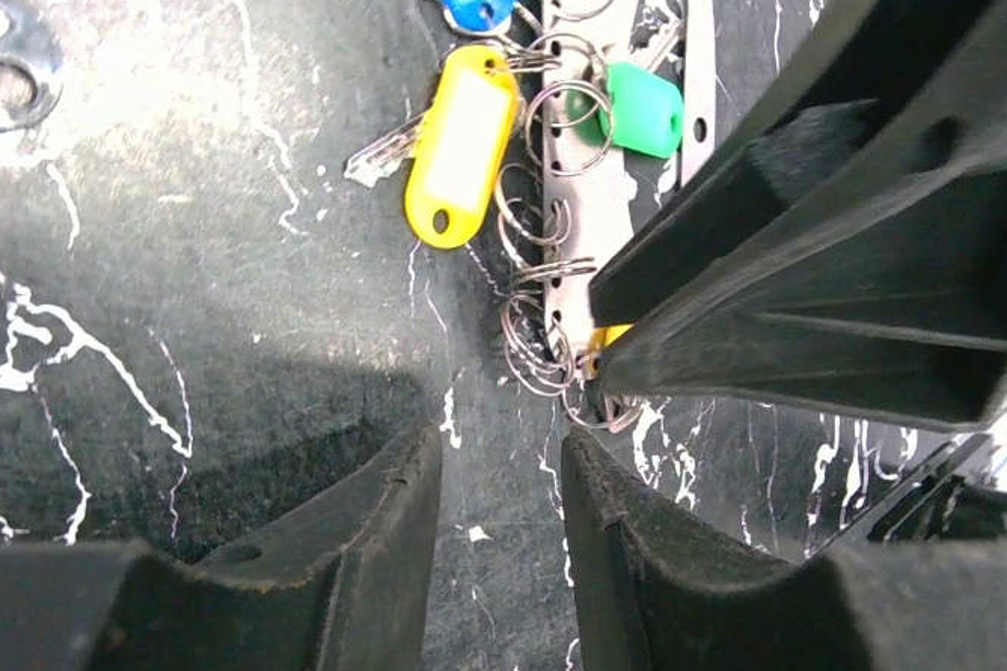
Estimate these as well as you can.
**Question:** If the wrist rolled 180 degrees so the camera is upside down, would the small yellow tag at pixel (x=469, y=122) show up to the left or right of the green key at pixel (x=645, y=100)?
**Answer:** Right.

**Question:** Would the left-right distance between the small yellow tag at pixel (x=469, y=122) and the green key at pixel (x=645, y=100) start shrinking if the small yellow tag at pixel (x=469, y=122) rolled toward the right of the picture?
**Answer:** Yes.

